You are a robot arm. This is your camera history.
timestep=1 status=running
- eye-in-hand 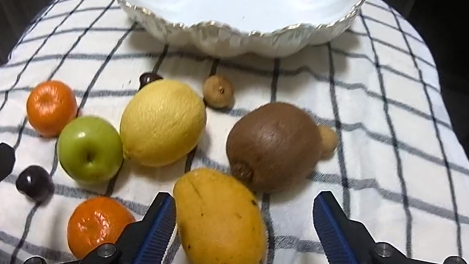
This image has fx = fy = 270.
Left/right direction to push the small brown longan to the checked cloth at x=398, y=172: right.
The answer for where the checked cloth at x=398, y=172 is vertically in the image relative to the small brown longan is down.
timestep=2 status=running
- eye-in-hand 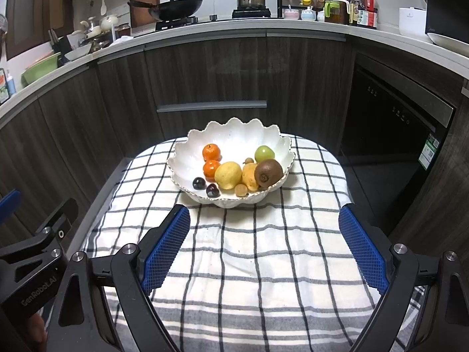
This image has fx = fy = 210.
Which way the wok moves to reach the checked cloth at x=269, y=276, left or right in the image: right.
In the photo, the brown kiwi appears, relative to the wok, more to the right.
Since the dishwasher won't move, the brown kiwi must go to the right in the image to meet it.
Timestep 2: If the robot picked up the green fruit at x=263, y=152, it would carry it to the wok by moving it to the left in the frame.
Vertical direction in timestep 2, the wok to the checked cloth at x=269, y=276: down.
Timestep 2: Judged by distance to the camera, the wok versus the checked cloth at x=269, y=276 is farther.
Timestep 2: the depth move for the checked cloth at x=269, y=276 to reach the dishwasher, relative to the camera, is farther
